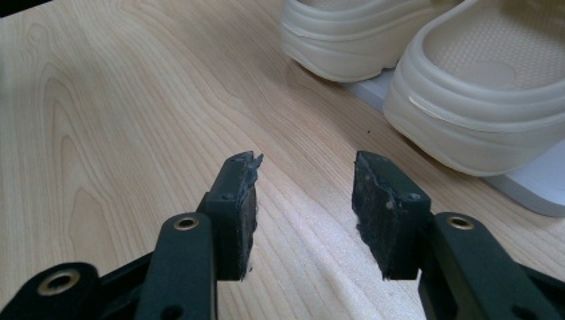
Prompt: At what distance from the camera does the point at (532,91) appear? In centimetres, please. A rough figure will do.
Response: 12 cm

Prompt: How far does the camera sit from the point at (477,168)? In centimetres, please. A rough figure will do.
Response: 15 cm

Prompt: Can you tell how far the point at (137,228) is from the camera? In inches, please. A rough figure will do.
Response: 7 in

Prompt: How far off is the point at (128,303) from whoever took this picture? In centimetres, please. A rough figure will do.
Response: 6 cm

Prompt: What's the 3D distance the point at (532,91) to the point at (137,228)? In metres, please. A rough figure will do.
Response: 0.21 m

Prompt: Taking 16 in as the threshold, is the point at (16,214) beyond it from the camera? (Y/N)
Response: N

